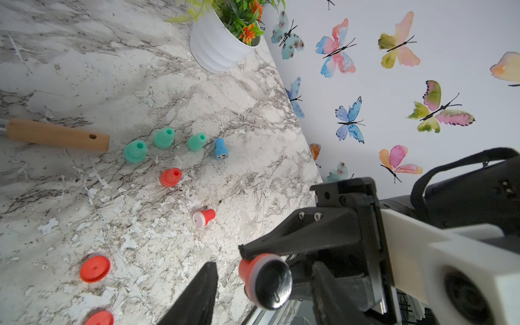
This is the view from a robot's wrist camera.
gripper lateral delta to the flowerpot (meters): left by 0.09
Up/down (gripper camera) from the gripper axis to the flowerpot: up
forward gap from the jaw tips along the gripper's axis to the flowerpot (meters): 0.35
